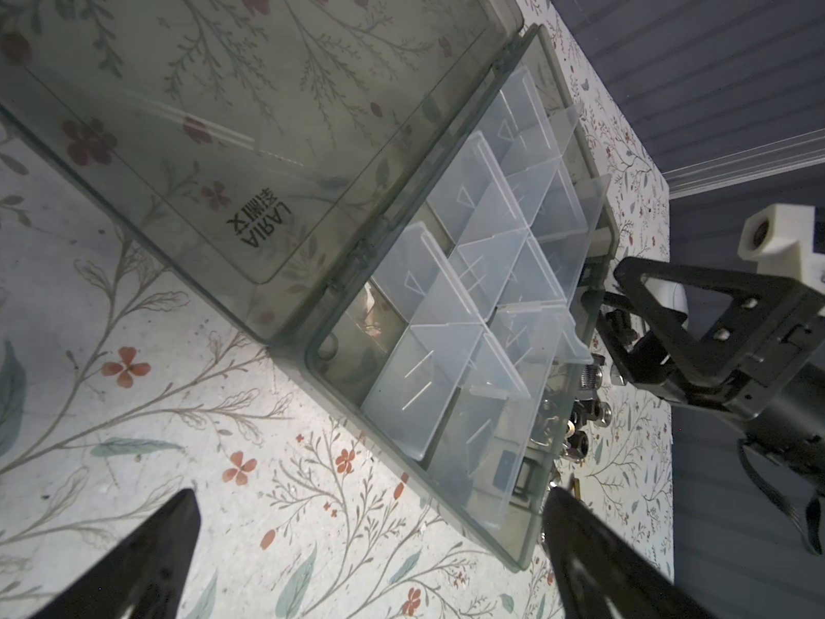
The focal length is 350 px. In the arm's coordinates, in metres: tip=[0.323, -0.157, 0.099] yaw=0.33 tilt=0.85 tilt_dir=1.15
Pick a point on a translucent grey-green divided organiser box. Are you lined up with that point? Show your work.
Translucent grey-green divided organiser box: pixel (279, 156)
Spot straight below the gripper: (253, 445)
Offset right in the image ≈ 0.005 m
Offset up in the image ≈ 0.132 m
Image right, in the arm's axes = (cos(yaw), sin(yaw)) = (cos(0.33), sin(0.33)) = (0.946, 0.324)
Image up, in the arm's axes = (-sin(yaw), cos(yaw)) = (-0.324, 0.946)
Move = offset right × image right + offset up × image up = 0.005 × (0.946, 0.324) + 0.132 × (-0.324, 0.946) = (-0.038, 0.126) m
Goal = tip + move = (0.323, -0.157) + (-0.038, 0.126) = (0.285, -0.031) m
Distance to move = √((-0.038)² + 0.126²) = 0.132 m
Lined up (within 0.02 m)? 0.132 ≥ 0.02, so no
